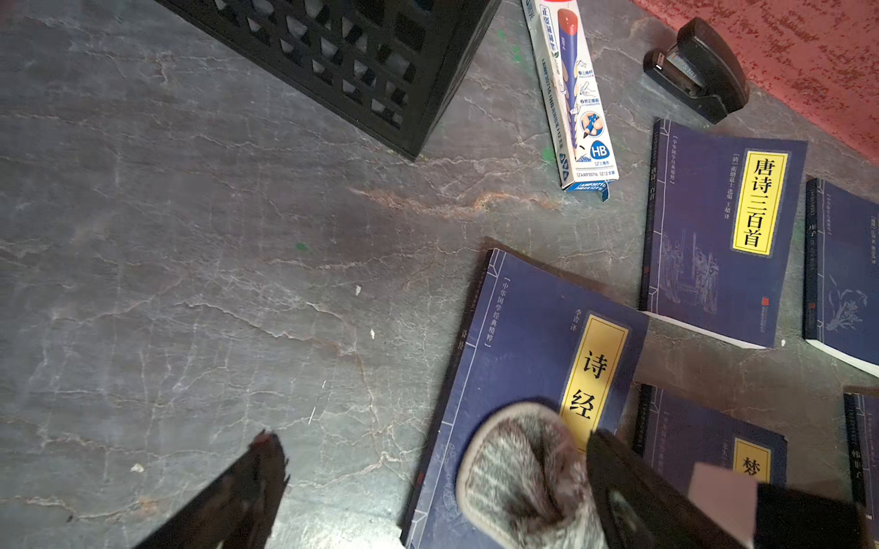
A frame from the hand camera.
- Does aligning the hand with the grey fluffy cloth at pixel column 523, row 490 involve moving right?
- yes
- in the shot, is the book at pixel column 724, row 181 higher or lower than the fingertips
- In the shot, the book at pixel column 724, row 181 appears higher than the fingertips.
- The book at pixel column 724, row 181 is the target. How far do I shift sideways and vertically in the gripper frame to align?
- Go 28.0 centimeters right and 2.7 centimeters up.
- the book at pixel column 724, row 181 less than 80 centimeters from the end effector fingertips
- yes
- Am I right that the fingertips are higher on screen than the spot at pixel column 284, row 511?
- Yes.
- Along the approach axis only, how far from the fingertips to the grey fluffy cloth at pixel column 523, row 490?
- 5.6 centimeters more.
